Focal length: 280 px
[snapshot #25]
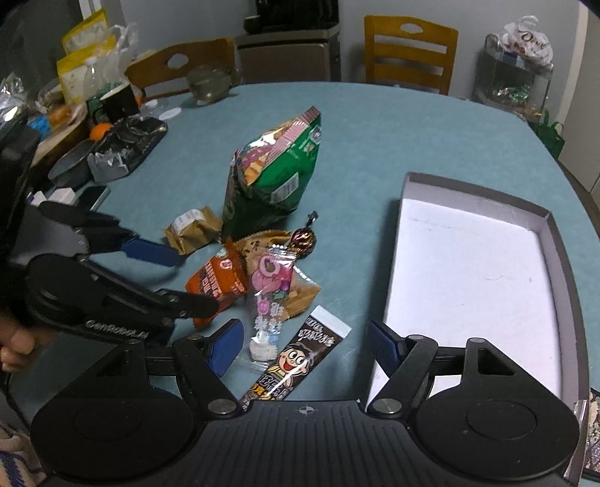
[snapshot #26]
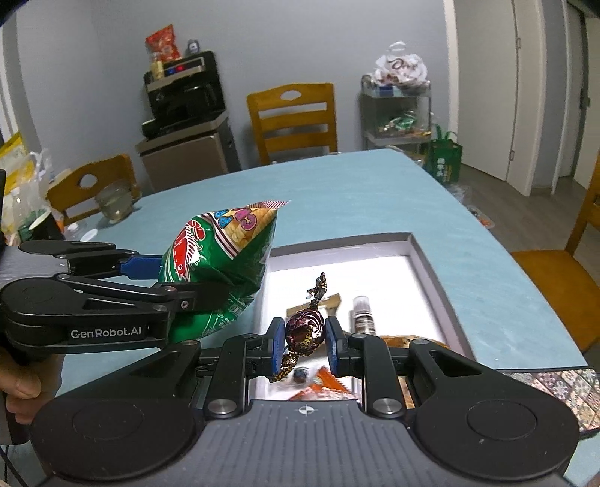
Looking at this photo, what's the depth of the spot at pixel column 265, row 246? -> 18.1 centimeters.
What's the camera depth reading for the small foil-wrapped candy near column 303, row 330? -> 13.4 centimeters.
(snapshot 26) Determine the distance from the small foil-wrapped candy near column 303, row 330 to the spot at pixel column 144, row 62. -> 167.0 centimeters.
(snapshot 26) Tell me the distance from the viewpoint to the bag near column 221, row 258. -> 16.9 centimeters.
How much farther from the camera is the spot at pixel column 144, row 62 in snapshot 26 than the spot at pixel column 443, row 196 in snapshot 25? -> 76.6 centimeters.
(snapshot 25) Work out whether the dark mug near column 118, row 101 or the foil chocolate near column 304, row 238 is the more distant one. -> The dark mug.
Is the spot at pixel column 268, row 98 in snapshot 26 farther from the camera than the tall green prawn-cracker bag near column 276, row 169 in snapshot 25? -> Yep.
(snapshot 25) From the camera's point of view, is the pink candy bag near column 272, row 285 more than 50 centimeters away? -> Nope.
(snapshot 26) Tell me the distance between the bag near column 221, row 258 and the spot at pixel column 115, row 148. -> 172.8 centimeters.
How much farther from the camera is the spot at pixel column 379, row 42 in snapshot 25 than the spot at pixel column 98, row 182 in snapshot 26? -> 28.1 centimeters.
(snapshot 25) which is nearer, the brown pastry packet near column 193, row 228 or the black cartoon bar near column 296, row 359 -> The black cartoon bar.
